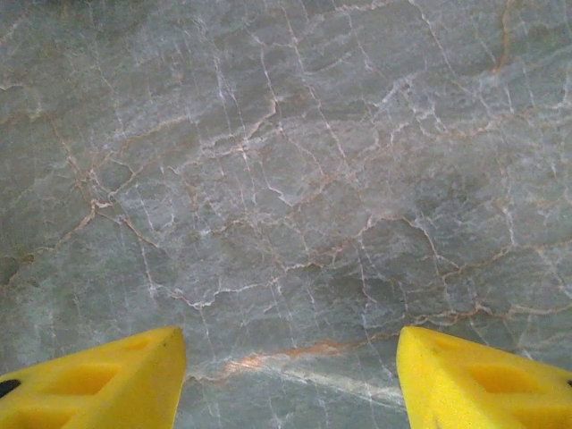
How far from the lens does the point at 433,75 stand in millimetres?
116

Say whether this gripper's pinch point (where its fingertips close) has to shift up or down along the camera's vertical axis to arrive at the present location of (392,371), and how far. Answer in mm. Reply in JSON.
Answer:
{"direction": "down", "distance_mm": 21}

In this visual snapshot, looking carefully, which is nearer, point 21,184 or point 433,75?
point 433,75

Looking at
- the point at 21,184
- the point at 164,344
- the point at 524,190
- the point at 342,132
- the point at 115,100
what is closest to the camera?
the point at 164,344

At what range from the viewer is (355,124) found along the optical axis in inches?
4.97

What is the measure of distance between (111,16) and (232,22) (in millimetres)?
70

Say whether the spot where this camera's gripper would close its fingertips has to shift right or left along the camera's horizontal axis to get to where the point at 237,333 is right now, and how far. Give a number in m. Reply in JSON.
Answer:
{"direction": "left", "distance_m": 0.022}

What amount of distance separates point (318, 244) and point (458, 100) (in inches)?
2.69

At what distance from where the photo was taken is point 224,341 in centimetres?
14.6

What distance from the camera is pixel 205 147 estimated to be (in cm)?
14.9

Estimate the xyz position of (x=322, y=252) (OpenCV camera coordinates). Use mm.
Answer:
(12, 15, 131)

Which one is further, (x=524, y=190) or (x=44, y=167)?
(x=44, y=167)

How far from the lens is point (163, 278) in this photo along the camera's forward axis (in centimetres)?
15.8

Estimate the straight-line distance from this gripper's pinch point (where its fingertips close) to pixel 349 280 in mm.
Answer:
41

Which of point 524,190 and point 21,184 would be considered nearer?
point 524,190

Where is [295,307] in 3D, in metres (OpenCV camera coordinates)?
(0.002, 0.037, 0.135)

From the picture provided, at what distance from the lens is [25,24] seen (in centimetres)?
19.2

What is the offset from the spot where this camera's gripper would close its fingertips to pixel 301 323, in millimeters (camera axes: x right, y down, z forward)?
(4, 8, 40)

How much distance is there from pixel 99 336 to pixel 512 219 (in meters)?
0.186

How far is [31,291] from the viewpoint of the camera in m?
0.191

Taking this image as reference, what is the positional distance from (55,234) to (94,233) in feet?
0.093

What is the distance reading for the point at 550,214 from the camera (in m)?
0.105

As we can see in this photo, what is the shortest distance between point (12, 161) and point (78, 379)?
0.595 ft

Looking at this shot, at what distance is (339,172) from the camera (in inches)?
5.05

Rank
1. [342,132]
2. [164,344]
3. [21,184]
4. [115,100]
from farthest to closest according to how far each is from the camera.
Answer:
[21,184] > [115,100] > [342,132] > [164,344]

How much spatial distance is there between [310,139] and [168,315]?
0.328 feet

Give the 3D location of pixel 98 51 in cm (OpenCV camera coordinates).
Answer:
(-9.5, -8.0, 17.2)
